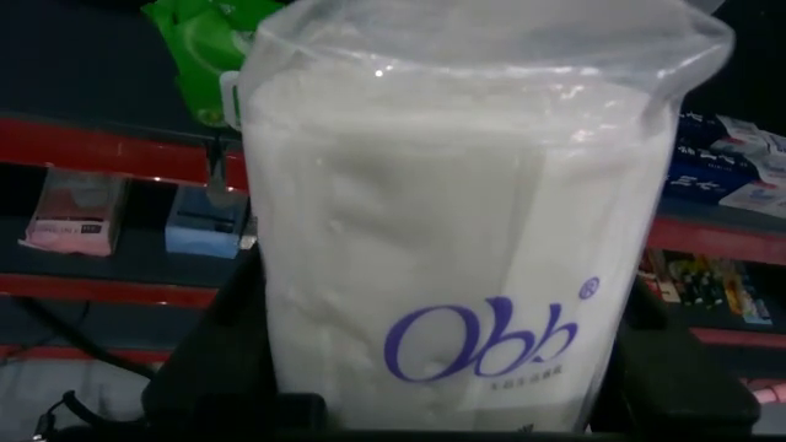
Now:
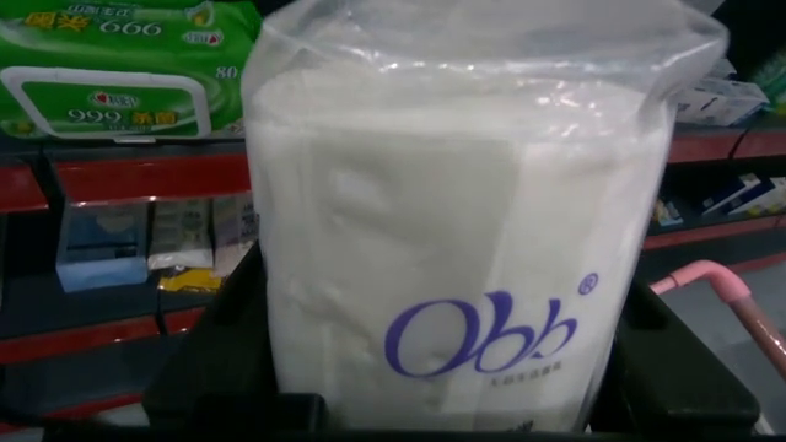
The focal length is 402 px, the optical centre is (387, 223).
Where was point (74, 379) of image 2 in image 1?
[141, 326]
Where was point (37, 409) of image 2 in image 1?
[107, 344]
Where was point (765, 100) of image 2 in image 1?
out of view
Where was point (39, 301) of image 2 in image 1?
[144, 254]
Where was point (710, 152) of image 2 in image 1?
out of view
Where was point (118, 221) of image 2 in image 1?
[224, 197]
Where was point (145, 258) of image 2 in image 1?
[239, 237]
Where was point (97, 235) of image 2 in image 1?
[204, 206]
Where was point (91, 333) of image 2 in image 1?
[178, 293]
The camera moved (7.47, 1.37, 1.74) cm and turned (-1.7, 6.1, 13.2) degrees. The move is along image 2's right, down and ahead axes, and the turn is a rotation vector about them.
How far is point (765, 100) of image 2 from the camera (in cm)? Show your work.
Match in image 1: out of view, so can't triangulate
Depth ~ 60.0 cm
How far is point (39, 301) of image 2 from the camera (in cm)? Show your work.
Match in image 1: (144, 254)
Lens distortion: small
With the camera's turn undone = (144, 254) rotated by (1.7, -6.1, -13.2) degrees = (96, 307)
Disparity in x = 96 - 39 = 57 px
Pixels from centre = 96 - 387 = -291 px
Depth = (focal length * move right - pixels from centre * move ahead) / disparity = (402 * 7.47 - (-291) * 1.74) / 57 = (3002.94 - (-506.34)) / 57 = 3509.28 / 57 = 61.6 cm
